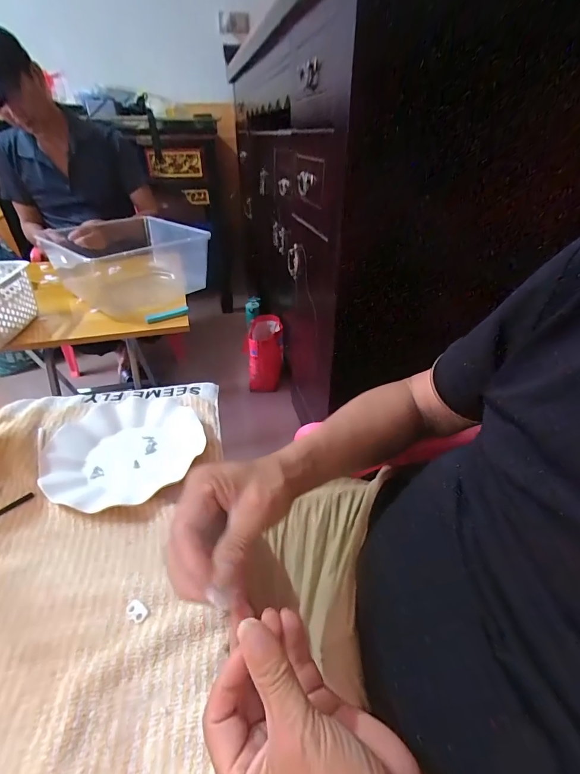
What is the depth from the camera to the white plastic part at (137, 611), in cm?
31.0
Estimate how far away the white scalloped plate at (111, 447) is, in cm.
45.8
